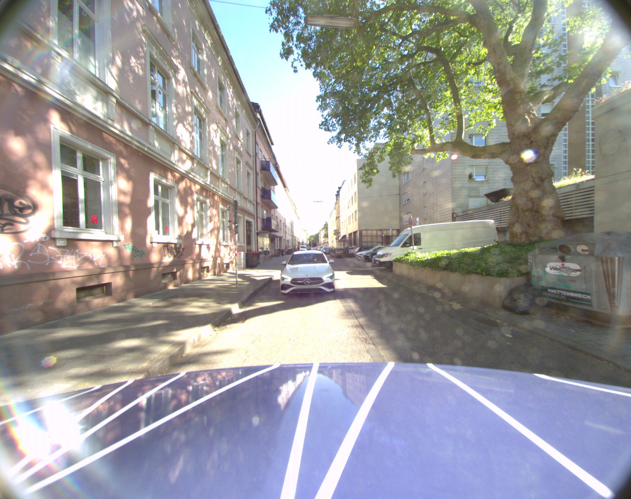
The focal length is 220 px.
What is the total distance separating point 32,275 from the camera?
3.83 m

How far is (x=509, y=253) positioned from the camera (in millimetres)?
7671

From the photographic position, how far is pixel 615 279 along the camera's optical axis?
353 cm

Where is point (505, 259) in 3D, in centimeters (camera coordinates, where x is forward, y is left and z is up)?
(652, -555, -21)

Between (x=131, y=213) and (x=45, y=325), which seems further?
(x=131, y=213)

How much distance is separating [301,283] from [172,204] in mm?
5362

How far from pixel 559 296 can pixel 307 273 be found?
579cm

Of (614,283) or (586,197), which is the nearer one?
(614,283)

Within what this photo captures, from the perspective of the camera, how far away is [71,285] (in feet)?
14.4

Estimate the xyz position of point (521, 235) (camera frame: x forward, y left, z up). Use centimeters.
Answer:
(837, -774, 62)

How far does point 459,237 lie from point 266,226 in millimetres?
15497

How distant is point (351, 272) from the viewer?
14.0m

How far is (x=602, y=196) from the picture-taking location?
964 centimetres

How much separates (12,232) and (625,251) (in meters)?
10.1

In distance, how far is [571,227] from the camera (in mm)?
11677

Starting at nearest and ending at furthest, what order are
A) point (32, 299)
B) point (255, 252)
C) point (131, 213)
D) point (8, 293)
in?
1. point (8, 293)
2. point (32, 299)
3. point (131, 213)
4. point (255, 252)

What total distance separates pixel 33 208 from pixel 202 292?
14.3 ft

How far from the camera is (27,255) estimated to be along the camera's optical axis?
3.78m

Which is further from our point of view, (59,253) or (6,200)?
(59,253)

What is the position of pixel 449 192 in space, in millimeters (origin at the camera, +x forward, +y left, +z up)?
(20159, -12103, 5358)

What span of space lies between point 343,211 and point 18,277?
4489cm

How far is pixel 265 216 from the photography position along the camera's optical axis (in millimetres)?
22723

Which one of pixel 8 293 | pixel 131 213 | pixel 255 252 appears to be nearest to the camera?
pixel 8 293
